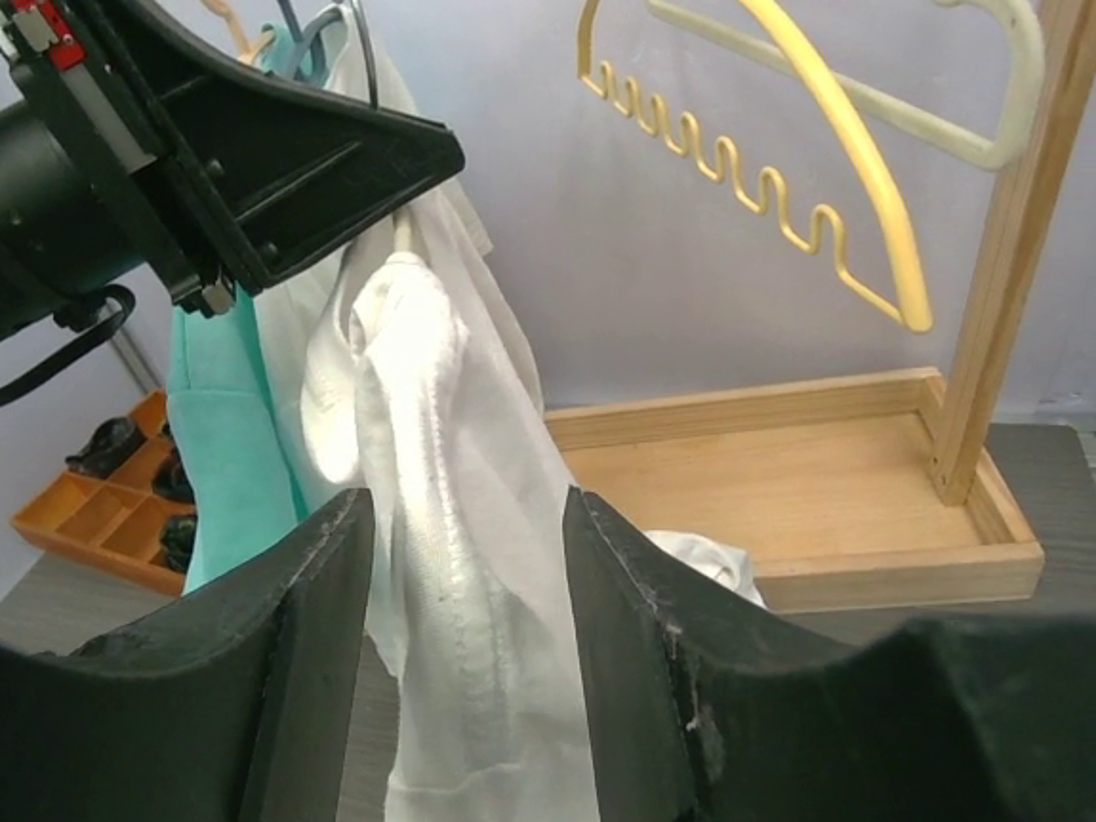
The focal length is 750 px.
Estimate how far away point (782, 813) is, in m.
0.052
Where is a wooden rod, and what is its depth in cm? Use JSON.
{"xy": [1018, 212], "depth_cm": 46.9}
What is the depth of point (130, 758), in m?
0.053
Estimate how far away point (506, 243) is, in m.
0.792
